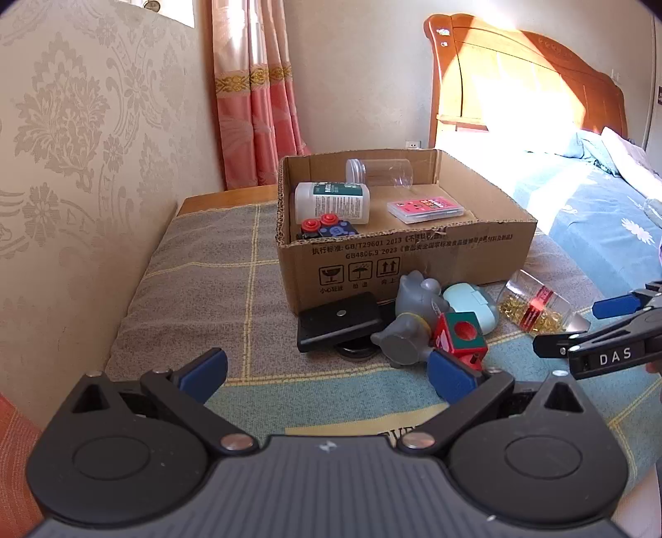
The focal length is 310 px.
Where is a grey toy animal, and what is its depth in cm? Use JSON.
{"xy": [403, 340], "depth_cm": 20.9}
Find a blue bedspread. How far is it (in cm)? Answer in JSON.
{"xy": [573, 189], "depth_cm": 79.5}
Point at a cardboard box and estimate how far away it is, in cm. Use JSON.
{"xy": [483, 245], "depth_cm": 25.7}
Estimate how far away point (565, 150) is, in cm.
114.2
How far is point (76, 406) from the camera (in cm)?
6.1
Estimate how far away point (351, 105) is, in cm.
131.0
